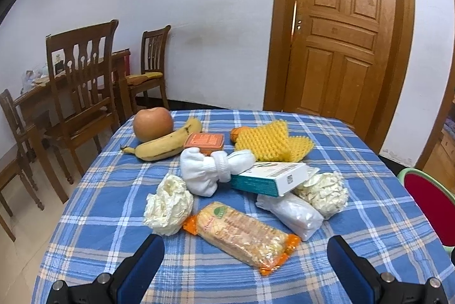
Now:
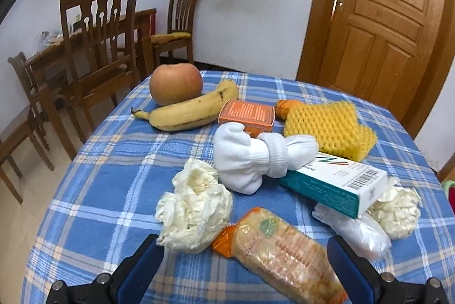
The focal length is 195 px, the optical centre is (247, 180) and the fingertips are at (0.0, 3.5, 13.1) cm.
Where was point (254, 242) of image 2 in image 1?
[210, 221]
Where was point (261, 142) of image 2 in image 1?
[210, 157]
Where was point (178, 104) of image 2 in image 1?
[156, 139]
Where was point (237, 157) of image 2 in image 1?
[195, 169]
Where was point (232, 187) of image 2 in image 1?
[196, 192]
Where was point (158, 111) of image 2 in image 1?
[141, 146]
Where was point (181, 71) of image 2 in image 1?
[156, 114]
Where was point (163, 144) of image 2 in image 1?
[147, 170]
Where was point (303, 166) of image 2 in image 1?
[244, 171]
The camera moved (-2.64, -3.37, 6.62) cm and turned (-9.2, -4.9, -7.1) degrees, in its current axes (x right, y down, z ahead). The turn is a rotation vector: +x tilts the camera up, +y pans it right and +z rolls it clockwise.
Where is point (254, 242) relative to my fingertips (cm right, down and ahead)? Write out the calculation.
In image 1: (210, 221)
Lens distortion: small
Corrected for the turn = (210, 221) rotated by (9.2, 4.9, 7.1) degrees = (225, 185)
Disparity in y = 185 - 242 = -57 px
Pixels from centre = 185 - 180 = 5 px
Depth = (focal length * move down - pixels from centre * move ahead) / disparity = (195 * (-3.37) - 5 * 6.62) / (-57) = (-657.15 - 33.1) / (-57) = -690.25 / (-57) = 12.1 cm
Right of the camera: about 0.5 cm
Down from the camera: about 4.0 cm
Offset = (right, down, depth) - fingertips = (0.5, 4.0, 12.1) - (0.0, 3.5, 13.1) = (0.5, 0.5, -1.0) cm
Between the fingers? yes
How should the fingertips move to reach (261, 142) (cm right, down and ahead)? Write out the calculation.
In image 1: (210, 157)
Lens distortion: small
Corrected for the turn = (210, 157) rotated by (9.2, 4.9, 7.1) degrees = (231, 121)
Disparity in x = 231 - 261 = -30 px
Pixels from centre = 231 - 247 = -16 px
Depth = (focal length * move right - pixels from centre * move ahead) / disparity = (195 * (-2.64) - (-16) * 6.62) / (-30) = (-514.8 - (-105.92)) / (-30) = -408.88 / (-30) = 13.6 cm
Right of the camera = (x - centre x) * depth / focal length = (261 - 247) * 13.6 / 195 = 1.0 cm
Down from the camera = (y - centre y) * depth / focal length = (142 - 180) * 13.6 / 195 = -2.7 cm
Offset = (right, down, depth) - fingertips = (1.0, -2.7, 13.6) - (0.0, 3.5, 13.1) = (1.0, -6.2, 0.5) cm
Between the fingers? no
